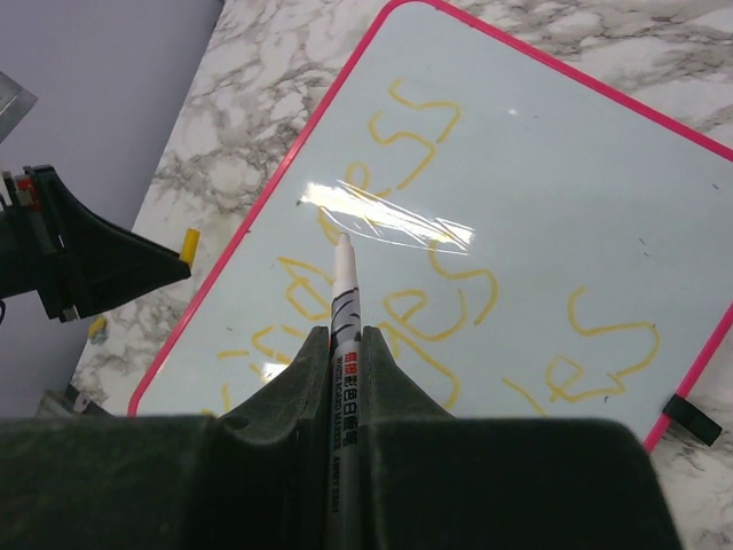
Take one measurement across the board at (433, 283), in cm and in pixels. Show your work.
Physical span ~ 27.1 cm
Endpoints: (263, 195), (665, 403)
Apparent span = sqrt((665 - 263)**2 + (403 - 195)**2) = 453 px
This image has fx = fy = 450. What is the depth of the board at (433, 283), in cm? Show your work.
Depth = focal length * physical span / apparent span = 450 * 27.1 / 453 = 26.9 cm
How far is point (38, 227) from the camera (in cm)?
27.8
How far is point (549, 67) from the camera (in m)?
0.277
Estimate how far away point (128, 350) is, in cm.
61.7
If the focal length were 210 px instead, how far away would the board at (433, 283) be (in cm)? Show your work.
Depth = focal length * physical span / apparent span = 210 * 27.1 / 453 = 12.6 cm
